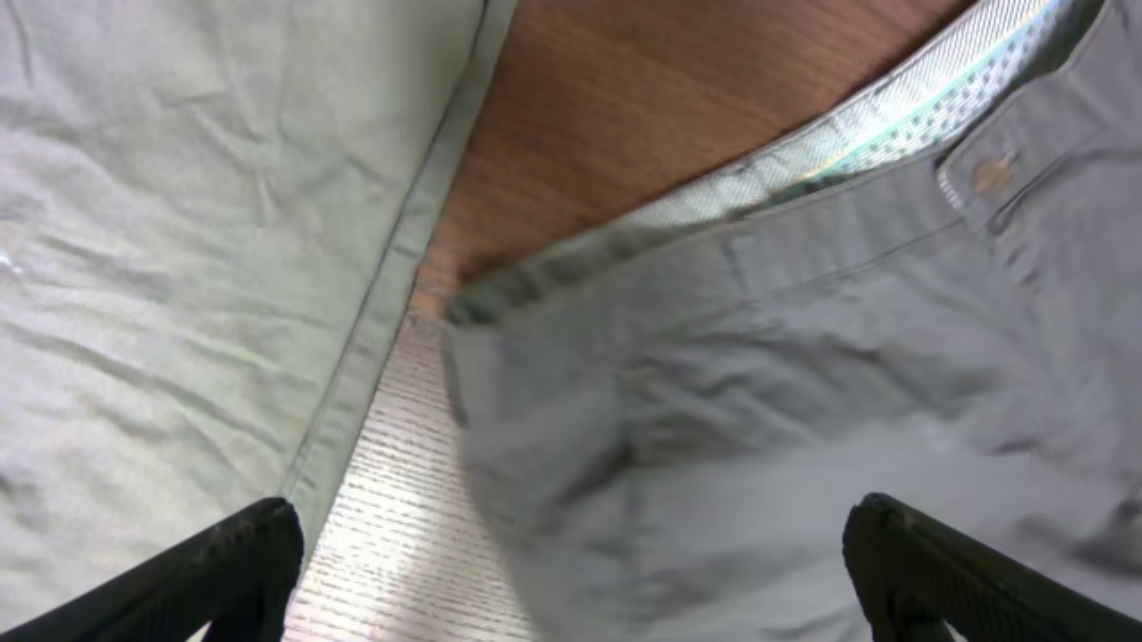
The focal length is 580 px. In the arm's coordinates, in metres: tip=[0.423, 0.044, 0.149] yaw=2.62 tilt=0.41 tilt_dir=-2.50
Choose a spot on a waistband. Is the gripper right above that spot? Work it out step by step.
Waistband: pixel (532, 337)
Spot straight below the gripper: (513, 369)
Error right in the picture ≈ 0.008 m
Error up in the picture ≈ 0.014 m
Picture right, in the arm's axes = (cos(yaw), sin(yaw)) = (cos(2.62), sin(2.62)) = (-0.867, 0.498)
Picture up, in the arm's axes = (-sin(yaw), cos(yaw)) = (-0.498, -0.867)
Move = error right × picture right + error up × picture up = 0.008 × (-0.867, 0.498) + 0.014 × (-0.498, -0.867) = (-0.014, -0.008) m
New position = tip + move = (0.423, 0.044) + (-0.014, -0.008) = (0.409, 0.036) m
Length of the move = √((-0.014)² + (-0.008)²) = 0.016 m
Lined up (within 0.02 m)? 0.016 < 0.02, so yes
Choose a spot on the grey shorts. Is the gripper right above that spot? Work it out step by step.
Grey shorts: pixel (743, 366)
Spot straight below the gripper: (513, 369)
Error right in the picture ≈ 0.105 m
Error up in the picture ≈ -0.001 m
Picture right, in the arm's axes = (cos(yaw), sin(yaw)) = (cos(2.62), sin(2.62)) = (-0.867, 0.498)
Picture up, in the arm's axes = (-sin(yaw), cos(yaw)) = (-0.498, -0.867)
Move = error right × picture right + error up × picture up = 0.105 × (-0.867, 0.498) + (-0.001) × (-0.498, -0.867) = (-0.091, 0.053) m
New position = tip + move = (0.423, 0.044) + (-0.091, 0.053) = (0.332, 0.097) m
Length of the move = √((-0.091)² + 0.053²) = 0.105 m
Lined up (within 0.02 m)? 0.105 ≥ 0.02, so no
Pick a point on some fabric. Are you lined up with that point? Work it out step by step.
Fabric: pixel (220, 125)
Spot straight below the gripper: (513, 369)
Error right in the picture ≈ -0.109 m
Error up in the picture ≈ 0.095 m
Picture right, in the arm's axes = (cos(yaw), sin(yaw)) = (cos(2.62), sin(2.62)) = (-0.867, 0.498)
Picture up, in the arm's axes = (-sin(yaw), cos(yaw)) = (-0.498, -0.867)
Move = error right × picture right + error up × picture up = -0.109 × (-0.867, 0.498) + 0.095 × (-0.498, -0.867) = (0.047, -0.137) m
New position = tip + move = (0.423, 0.044) + (0.047, -0.137) = (0.470, -0.093) m
Length of the move = √(0.047² + (-0.137)²) = 0.145 m
Lined up (within 0.02 m)? 0.145 ≥ 0.02, so no
